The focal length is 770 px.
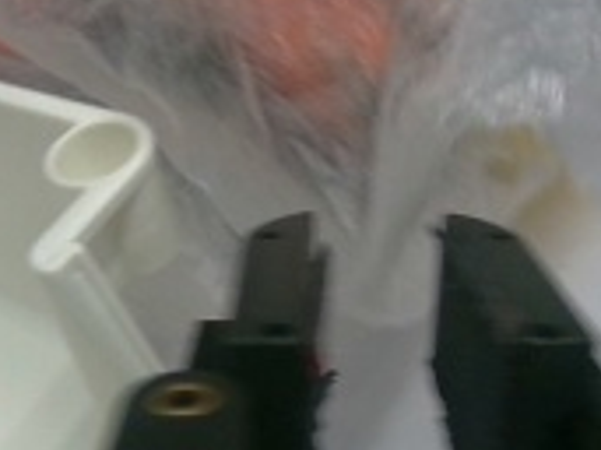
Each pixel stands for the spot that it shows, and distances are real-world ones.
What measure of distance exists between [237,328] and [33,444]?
0.130 m

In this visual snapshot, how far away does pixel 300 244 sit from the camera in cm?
10.1

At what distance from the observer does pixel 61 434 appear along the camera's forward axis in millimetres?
189

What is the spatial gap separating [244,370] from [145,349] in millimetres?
56

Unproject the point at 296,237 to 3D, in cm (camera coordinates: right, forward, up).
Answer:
(0.0, 10.4, -0.2)

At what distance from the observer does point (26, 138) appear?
0.154 metres

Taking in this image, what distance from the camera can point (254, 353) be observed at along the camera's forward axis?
79 millimetres

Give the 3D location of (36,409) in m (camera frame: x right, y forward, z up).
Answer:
(-0.068, 0.195, -0.048)

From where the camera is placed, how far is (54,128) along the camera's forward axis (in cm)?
14.7

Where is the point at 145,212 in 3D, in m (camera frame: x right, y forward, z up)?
(-0.027, 0.136, 0.002)

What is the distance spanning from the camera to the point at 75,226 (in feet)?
0.400

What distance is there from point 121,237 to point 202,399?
6.4 cm

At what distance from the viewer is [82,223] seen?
122 millimetres

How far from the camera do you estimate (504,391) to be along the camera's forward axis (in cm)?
7.6

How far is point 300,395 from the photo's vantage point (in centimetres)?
8.0

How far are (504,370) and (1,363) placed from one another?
16.6 centimetres
